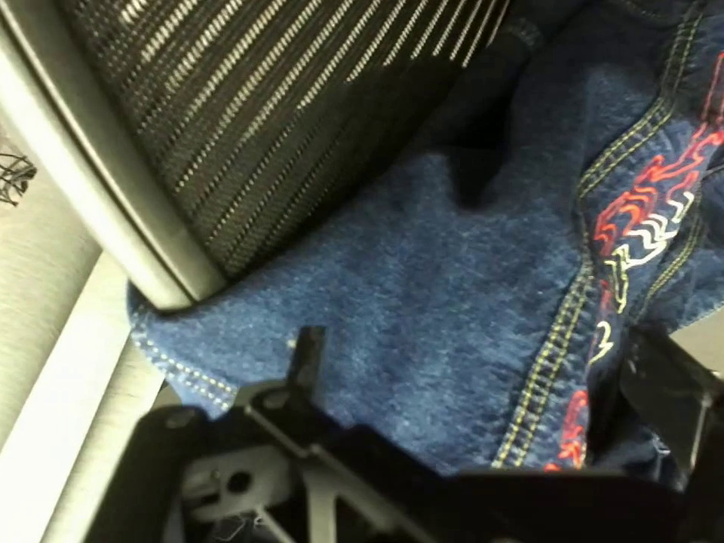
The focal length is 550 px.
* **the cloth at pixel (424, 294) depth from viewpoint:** 21 centimetres.
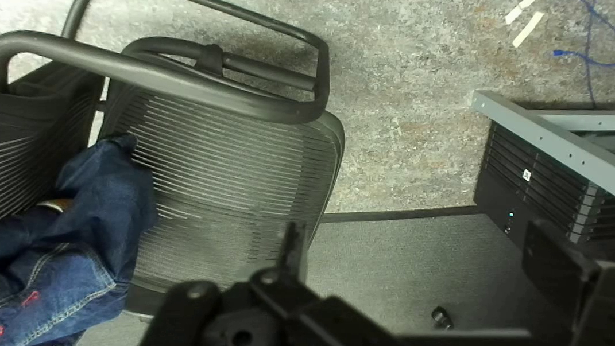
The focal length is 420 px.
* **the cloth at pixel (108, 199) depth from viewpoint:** 64 centimetres.
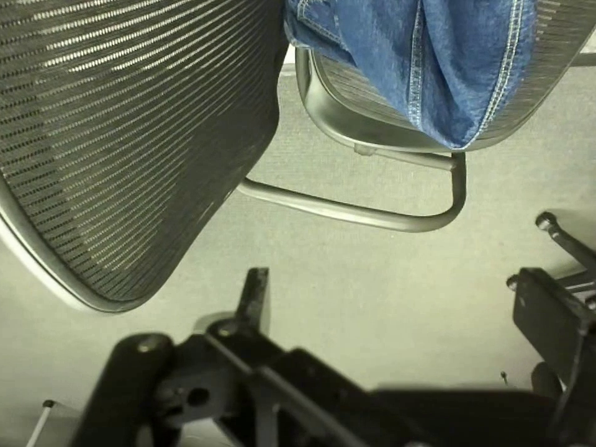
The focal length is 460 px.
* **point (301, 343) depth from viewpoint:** 228 centimetres.
